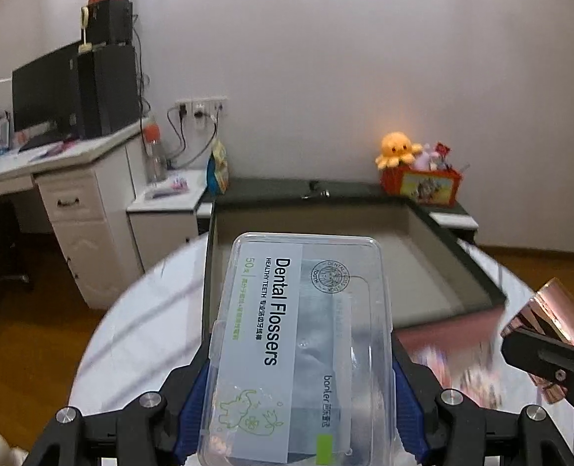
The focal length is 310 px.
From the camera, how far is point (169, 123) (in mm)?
1303

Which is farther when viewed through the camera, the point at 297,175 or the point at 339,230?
the point at 297,175

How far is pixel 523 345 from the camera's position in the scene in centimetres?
10.3

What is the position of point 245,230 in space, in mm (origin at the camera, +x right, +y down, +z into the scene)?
(-55, -3, 409)

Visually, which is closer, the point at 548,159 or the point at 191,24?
the point at 191,24

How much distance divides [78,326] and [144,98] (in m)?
1.095

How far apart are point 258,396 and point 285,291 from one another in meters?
0.036

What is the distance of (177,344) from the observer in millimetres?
260

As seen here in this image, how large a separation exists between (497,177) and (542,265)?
0.819 meters

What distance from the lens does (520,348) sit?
0.105 meters

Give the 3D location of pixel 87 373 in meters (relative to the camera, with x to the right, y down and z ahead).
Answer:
(-0.190, 0.126, 0.219)

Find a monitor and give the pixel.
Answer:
(47, 97)

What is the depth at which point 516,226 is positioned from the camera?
1.558m

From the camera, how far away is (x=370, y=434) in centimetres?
7.3

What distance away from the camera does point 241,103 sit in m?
1.281

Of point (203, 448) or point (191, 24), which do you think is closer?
point (203, 448)

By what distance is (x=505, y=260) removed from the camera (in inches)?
63.36

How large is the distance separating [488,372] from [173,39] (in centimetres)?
151.6
